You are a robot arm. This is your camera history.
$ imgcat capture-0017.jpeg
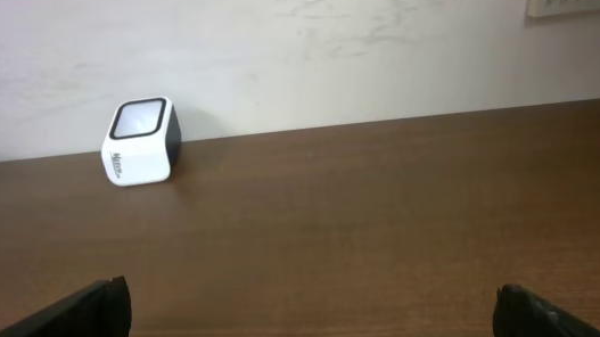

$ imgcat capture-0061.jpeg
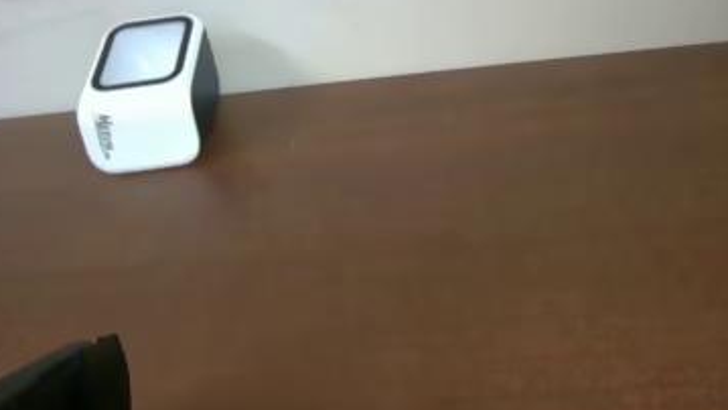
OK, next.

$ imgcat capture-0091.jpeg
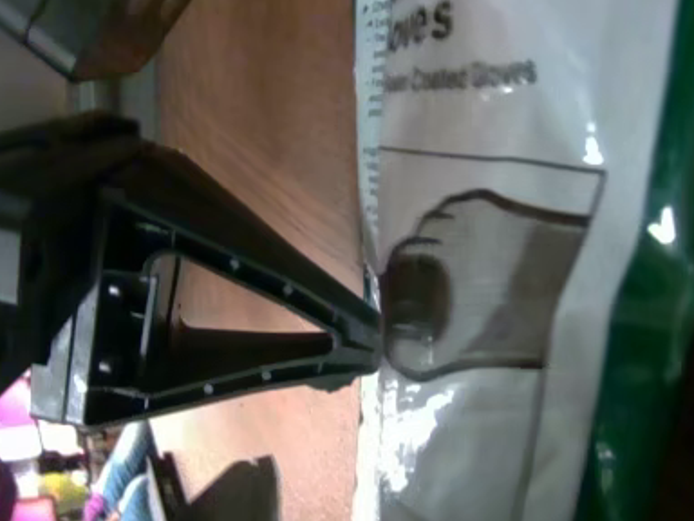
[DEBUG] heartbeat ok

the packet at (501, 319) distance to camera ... 0.074 m
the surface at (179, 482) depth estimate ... 0.526 m
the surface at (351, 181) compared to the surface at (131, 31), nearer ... the surface at (131, 31)
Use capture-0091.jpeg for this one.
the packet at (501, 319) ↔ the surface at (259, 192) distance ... 0.208 m
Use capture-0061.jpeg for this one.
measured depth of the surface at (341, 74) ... 0.635 m
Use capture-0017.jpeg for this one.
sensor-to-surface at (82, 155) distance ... 0.648 m
